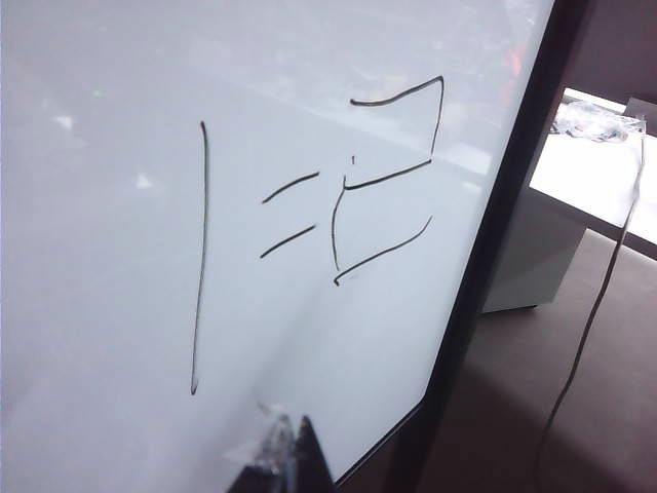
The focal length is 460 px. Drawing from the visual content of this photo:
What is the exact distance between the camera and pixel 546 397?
4.673ft

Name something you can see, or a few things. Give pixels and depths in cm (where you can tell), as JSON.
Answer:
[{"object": "hanging cable", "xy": [587, 329]}, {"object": "white cabinet", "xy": [595, 175], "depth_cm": 91.8}, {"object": "answer", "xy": [388, 175], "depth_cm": 25.3}]

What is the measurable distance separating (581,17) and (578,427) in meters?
1.339

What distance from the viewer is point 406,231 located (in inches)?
11.87

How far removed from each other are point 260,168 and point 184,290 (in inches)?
2.20

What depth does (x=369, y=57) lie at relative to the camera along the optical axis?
0.199 meters

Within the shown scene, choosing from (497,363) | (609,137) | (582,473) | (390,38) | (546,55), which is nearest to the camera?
(390,38)

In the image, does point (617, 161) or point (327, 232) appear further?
point (617, 161)

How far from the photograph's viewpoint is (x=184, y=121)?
149mm

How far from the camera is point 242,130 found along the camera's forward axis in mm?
167

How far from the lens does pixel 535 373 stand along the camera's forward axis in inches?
59.15

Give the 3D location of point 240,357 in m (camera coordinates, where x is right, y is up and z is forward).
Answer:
(-0.048, -0.054, 0.231)

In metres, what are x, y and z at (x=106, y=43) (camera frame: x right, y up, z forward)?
(-0.060, 0.053, 0.122)

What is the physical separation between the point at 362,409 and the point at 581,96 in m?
1.328

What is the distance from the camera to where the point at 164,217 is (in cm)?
16.0

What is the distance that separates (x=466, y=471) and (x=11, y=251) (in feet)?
4.198

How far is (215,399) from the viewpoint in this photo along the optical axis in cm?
23.1

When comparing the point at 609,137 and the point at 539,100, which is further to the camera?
the point at 609,137
